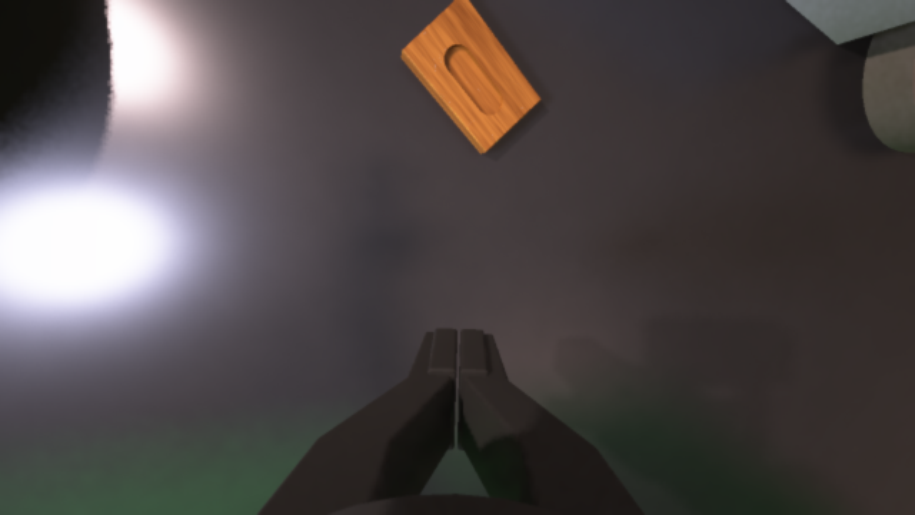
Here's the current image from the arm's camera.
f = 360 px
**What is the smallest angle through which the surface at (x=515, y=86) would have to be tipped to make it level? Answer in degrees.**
0

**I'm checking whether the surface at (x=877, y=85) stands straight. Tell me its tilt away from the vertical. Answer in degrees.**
0

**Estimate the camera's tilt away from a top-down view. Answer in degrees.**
16

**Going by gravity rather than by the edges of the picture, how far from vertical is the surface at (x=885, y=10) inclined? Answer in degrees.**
0

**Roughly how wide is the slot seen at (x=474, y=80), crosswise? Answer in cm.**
1.5

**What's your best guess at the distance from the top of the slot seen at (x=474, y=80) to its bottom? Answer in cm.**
0.4

